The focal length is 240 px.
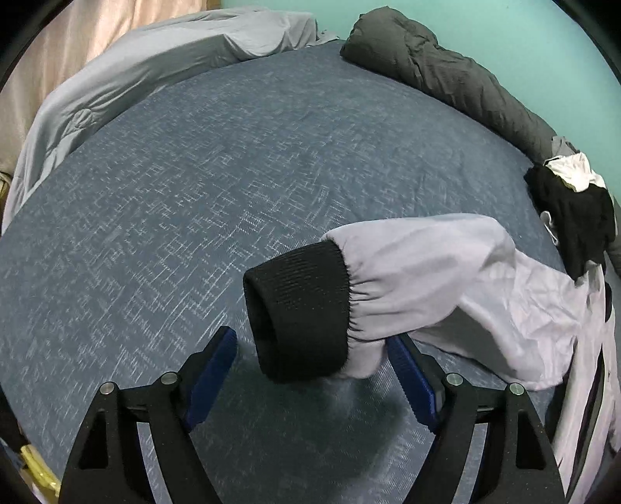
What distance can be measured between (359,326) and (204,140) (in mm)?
278

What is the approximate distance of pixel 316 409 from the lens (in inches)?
5.24

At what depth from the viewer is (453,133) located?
0.40 m

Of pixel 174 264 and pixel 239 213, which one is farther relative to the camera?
pixel 239 213

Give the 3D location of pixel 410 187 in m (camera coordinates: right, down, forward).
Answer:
(0.121, -0.093, 0.264)

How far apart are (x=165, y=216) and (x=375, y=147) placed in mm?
277

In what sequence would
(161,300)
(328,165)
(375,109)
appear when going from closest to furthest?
(161,300)
(328,165)
(375,109)

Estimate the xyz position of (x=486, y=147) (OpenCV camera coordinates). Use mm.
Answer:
(424, -280, 411)

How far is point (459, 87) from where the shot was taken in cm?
43.9

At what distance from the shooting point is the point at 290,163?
24.7 centimetres

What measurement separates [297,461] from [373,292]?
0.12 meters

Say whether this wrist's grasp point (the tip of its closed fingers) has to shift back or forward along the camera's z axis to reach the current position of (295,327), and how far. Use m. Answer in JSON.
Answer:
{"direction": "back", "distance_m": 0.032}

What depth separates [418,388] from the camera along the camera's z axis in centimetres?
7.4

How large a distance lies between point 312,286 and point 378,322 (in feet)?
0.12

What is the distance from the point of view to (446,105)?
49.9 cm

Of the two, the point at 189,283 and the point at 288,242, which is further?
the point at 288,242

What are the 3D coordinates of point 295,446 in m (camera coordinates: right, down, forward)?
(-0.010, 0.116, 0.118)

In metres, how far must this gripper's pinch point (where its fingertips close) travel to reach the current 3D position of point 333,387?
0.05

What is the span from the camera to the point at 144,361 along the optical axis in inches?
4.94

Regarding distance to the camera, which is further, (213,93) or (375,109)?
(375,109)

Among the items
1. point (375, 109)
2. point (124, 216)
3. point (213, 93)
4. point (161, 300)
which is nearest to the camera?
point (161, 300)

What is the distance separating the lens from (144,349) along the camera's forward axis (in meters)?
0.13

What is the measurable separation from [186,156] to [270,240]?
0.513ft

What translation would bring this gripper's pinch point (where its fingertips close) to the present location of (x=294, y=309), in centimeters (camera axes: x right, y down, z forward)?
(-0.7, -1.5, -3.2)

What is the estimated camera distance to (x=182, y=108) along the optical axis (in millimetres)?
282

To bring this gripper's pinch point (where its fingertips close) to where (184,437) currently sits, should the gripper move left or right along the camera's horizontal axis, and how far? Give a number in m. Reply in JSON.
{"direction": "left", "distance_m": 0.034}

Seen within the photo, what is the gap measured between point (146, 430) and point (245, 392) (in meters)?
0.08
